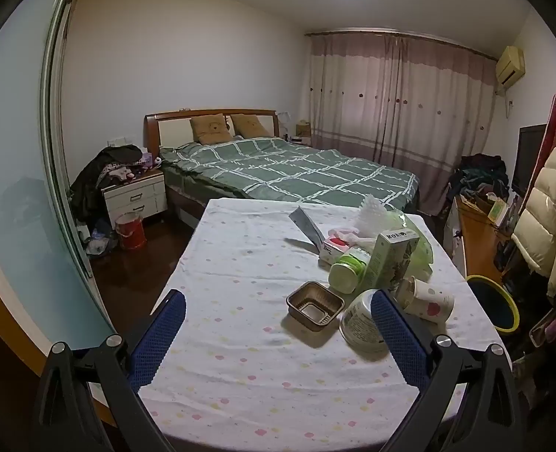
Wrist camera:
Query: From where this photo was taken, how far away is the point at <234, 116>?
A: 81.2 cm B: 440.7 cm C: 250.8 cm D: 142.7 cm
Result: C
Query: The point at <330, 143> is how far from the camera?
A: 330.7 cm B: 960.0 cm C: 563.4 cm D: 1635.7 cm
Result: A
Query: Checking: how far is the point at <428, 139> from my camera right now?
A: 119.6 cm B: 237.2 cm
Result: B
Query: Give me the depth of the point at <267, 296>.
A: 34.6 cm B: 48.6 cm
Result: A
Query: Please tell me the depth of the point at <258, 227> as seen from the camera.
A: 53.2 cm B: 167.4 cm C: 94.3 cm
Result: A
